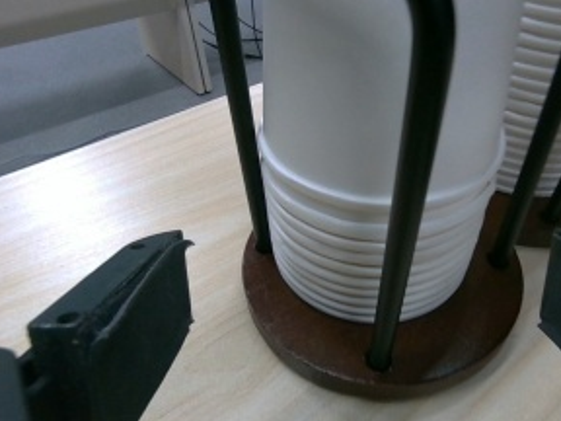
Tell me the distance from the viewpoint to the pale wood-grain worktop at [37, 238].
Around 7.8 inches.

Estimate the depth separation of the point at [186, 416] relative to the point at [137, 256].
Around 2.0 inches.

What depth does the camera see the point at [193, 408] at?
Around 5.3 inches.

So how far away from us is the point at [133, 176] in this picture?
Around 8.9 inches.

